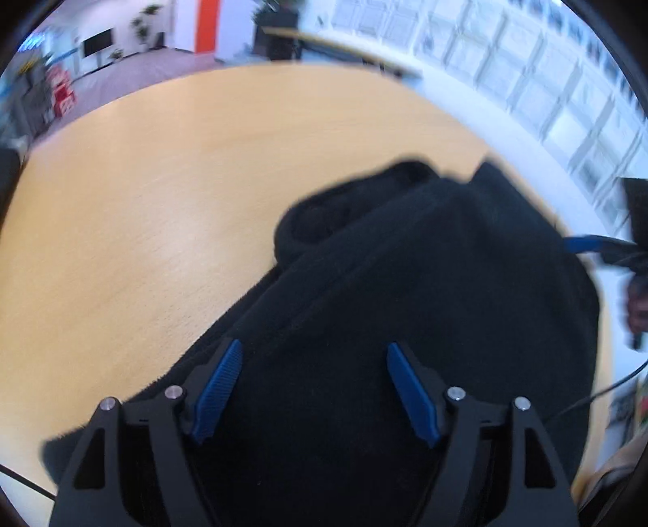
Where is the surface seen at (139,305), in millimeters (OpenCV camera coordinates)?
(-113, 20, 127)

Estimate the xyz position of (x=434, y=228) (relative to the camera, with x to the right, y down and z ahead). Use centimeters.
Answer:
(7.9, -3.1, 15.4)

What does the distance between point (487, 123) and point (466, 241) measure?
1.52 m

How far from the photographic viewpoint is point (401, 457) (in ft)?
0.30

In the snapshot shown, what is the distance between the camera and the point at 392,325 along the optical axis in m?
0.12

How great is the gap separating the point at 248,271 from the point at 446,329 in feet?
0.41

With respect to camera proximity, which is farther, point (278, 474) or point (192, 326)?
point (192, 326)

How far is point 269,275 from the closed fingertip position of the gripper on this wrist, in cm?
5.0

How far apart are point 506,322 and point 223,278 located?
0.20 meters

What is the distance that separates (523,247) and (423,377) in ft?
0.59

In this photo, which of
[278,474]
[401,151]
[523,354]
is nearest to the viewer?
[278,474]

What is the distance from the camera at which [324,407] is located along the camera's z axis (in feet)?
0.33

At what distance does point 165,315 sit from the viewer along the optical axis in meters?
0.13

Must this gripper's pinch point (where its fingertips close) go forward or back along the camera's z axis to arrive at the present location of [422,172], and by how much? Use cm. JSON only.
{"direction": "forward", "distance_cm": 8.0}

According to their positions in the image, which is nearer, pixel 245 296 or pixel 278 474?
pixel 278 474

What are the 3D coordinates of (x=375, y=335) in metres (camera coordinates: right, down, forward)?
(0.029, 0.031, 0.122)

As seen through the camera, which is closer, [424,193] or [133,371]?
[133,371]

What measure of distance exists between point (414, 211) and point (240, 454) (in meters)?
0.17

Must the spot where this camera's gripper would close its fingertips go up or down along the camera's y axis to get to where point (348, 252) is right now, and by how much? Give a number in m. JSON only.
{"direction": "up", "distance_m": 0.046}

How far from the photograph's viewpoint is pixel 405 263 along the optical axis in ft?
0.46

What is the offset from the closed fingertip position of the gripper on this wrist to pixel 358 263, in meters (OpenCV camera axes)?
(0.022, -0.040, 0.001)

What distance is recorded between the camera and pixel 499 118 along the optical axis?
3.085 feet

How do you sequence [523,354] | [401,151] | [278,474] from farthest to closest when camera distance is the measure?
[401,151], [523,354], [278,474]

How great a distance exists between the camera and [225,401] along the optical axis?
0.08 metres

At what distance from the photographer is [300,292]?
122mm

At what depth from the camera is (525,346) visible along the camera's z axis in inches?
5.02
